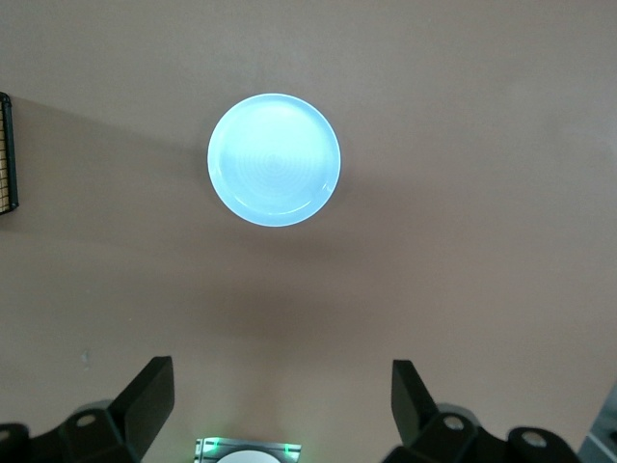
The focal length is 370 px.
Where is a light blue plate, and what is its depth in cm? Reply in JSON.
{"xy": [273, 149], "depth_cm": 53.4}
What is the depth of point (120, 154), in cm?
52.2
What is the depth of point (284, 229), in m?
0.574
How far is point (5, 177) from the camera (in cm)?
51.0
